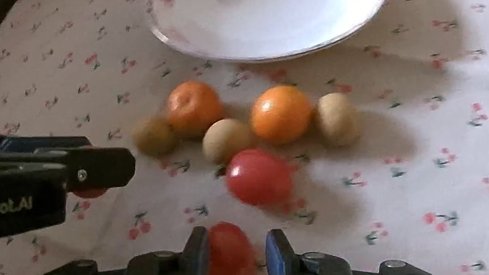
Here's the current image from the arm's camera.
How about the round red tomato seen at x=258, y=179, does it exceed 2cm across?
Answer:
Yes.
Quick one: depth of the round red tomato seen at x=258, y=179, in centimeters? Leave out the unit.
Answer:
19.1
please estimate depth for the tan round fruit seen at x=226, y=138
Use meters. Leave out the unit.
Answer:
0.208
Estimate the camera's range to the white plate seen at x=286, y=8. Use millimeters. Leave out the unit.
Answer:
269
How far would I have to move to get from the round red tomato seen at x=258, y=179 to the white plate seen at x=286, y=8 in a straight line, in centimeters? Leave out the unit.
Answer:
14.9
